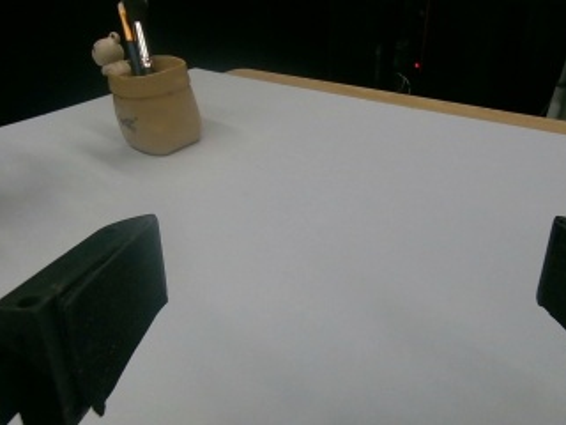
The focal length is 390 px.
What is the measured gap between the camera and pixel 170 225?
0.925 feet

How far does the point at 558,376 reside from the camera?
0.502 ft

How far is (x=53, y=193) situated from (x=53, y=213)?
34 millimetres

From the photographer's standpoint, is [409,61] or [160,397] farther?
[409,61]

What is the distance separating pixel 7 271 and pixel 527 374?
0.299 m

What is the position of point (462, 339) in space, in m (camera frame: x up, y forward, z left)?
(-0.060, 0.174, -0.085)

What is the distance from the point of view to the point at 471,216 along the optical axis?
0.251 m

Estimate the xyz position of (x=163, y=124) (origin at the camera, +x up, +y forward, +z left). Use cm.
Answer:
(8.2, 36.8, 11.0)

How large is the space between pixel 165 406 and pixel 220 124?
325 millimetres

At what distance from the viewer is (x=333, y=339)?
18.4 cm

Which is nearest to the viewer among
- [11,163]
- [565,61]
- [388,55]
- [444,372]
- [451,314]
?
[444,372]

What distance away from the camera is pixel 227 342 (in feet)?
0.624

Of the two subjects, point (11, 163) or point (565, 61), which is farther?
point (565, 61)

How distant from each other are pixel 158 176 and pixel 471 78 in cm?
158.0

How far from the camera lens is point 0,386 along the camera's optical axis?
57 mm

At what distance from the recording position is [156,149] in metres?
0.380

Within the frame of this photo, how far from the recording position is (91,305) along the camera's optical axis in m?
0.066

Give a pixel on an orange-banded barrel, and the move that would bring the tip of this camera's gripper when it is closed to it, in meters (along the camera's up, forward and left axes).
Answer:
(128, 29), offset (0.168, 0.234, 0.152)
